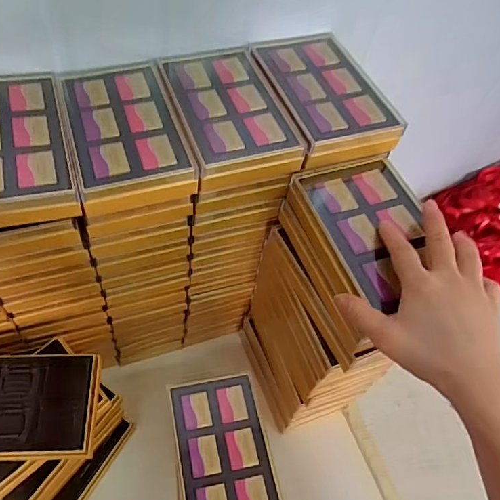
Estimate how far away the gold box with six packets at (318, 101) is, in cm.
46.3
